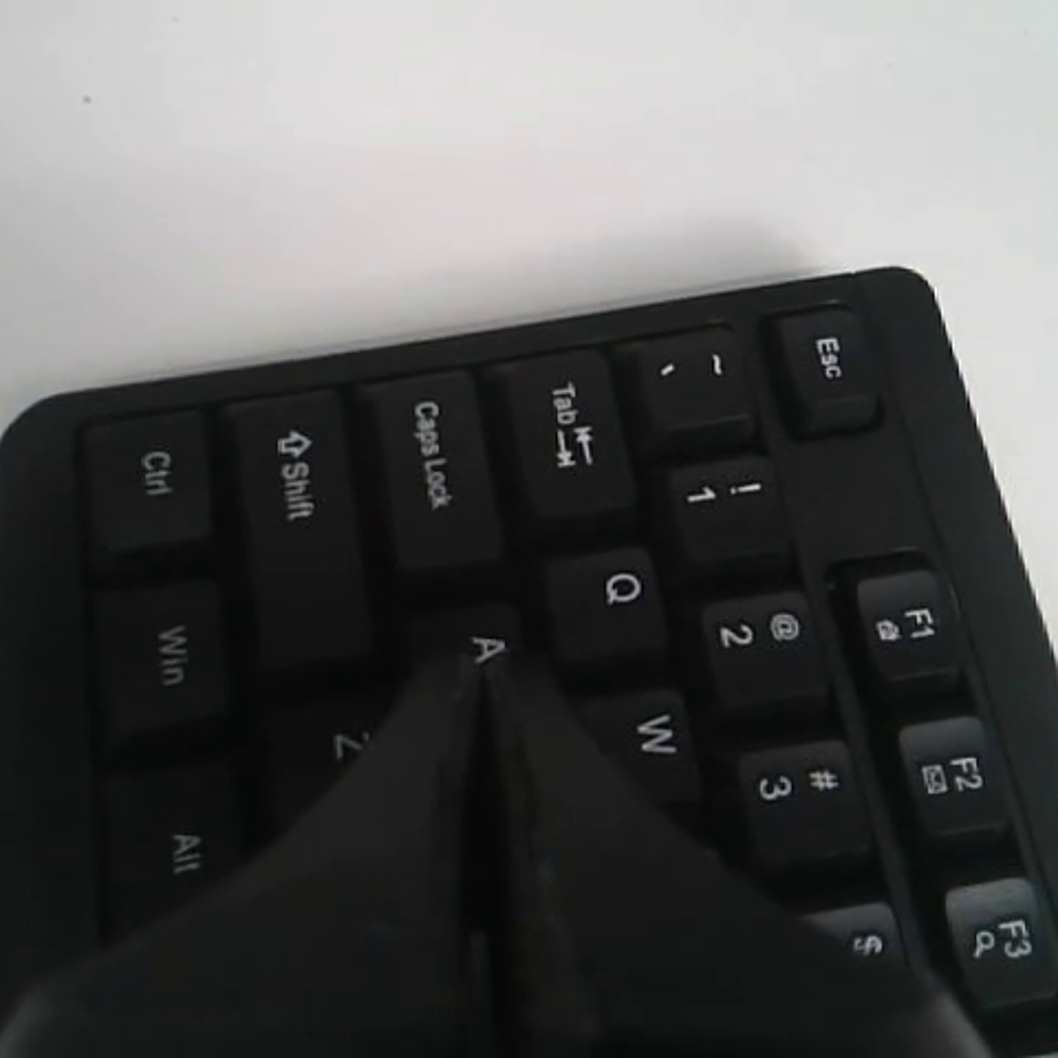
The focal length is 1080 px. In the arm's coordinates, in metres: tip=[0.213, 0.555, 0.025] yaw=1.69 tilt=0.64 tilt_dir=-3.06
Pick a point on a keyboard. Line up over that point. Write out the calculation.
Keyboard: pixel (721, 501)
Going straight down, the gripper lands at: (468, 792)
Offset right in the picture ≈ 0.033 m
Offset up in the picture ≈ 0.037 m
Picture right, in the arm's axes = (cos(yaw), sin(yaw)) = (cos(1.69), sin(1.69)) = (-0.119, 0.993)
Picture up, in the arm's axes = (-sin(yaw), cos(yaw)) = (-0.993, -0.119)
Move = offset right × picture right + offset up × picture up = 0.033 × (-0.119, 0.993) + 0.037 × (-0.993, -0.119) = (-0.041, 0.028) m
Target = tip + move = (0.213, 0.555) + (-0.041, 0.028) = (0.172, 0.583) m
Length of the move = √((-0.041)² + 0.028²) = 0.050 m
Lined up already (within 0.02 m)? 0.050 ≥ 0.02, so no
